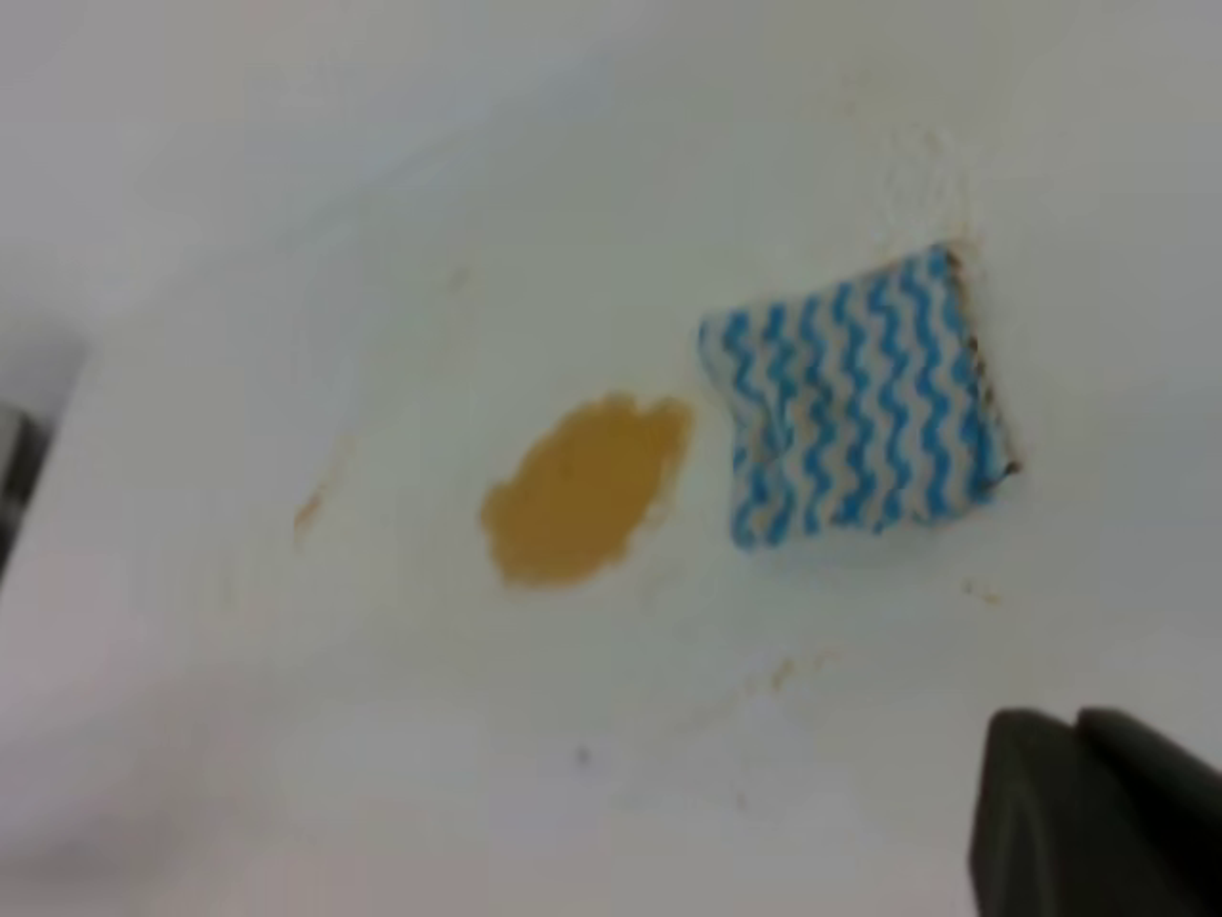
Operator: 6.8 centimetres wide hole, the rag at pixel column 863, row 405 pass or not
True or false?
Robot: False.
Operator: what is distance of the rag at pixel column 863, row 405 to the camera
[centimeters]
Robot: About 38.0 centimetres.
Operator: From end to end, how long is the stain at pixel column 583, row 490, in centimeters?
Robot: About 9.6 centimetres.
